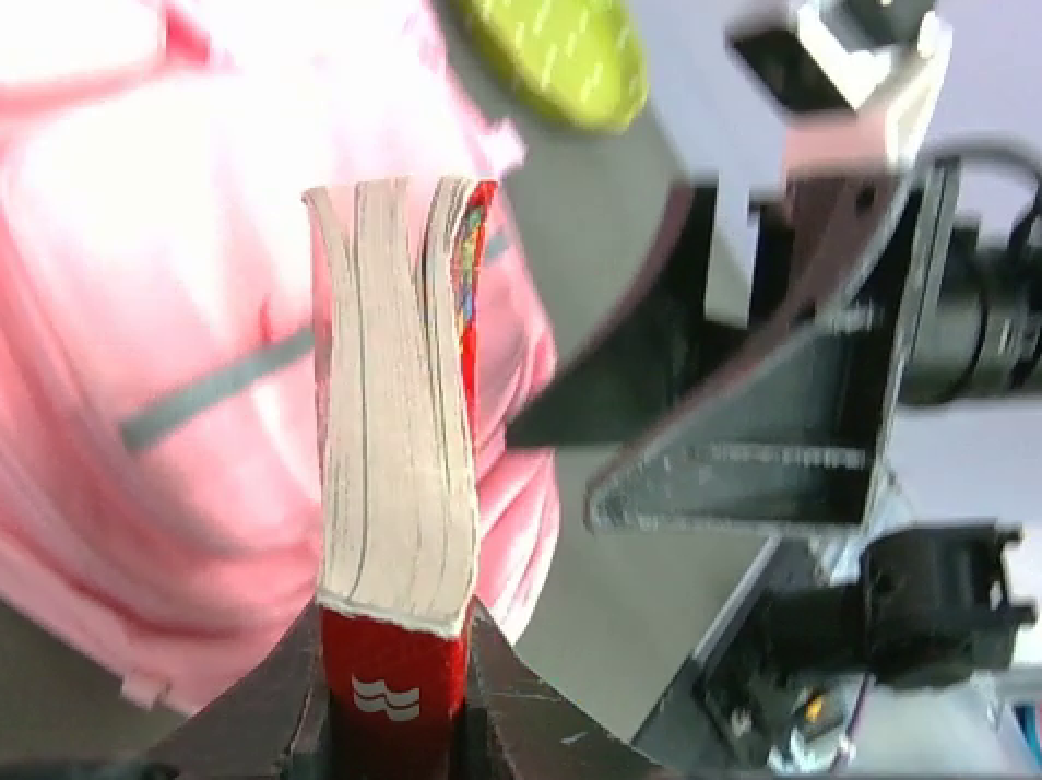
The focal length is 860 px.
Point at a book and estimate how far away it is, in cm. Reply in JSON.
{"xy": [396, 256], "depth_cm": 9.8}
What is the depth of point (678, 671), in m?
0.515
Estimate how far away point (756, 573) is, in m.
0.593
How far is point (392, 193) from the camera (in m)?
0.101
